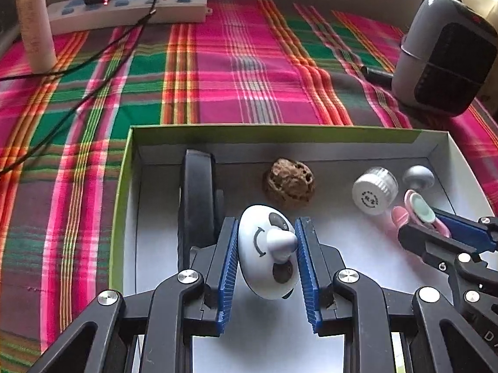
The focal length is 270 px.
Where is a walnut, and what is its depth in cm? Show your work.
Position in the image: (289, 183)
Edges: (269, 168), (311, 197)
Size in the image = sqrt((311 - 269)**2 + (197 - 168)**2) = 51 px
Physical size ~ 2.8 cm
Depth = focal length * physical size / size in the image = 270 * 2.8 / 51 = 14.8 cm
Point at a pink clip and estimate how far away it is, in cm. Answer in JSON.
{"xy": [419, 211], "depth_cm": 14.2}
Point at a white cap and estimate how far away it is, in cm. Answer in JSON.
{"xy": [373, 194], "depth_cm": 15.5}
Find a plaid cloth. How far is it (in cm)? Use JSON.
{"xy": [223, 66], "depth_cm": 24.1}
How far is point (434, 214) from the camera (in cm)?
14.2
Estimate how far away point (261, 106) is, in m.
0.21
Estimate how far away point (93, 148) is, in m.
0.16
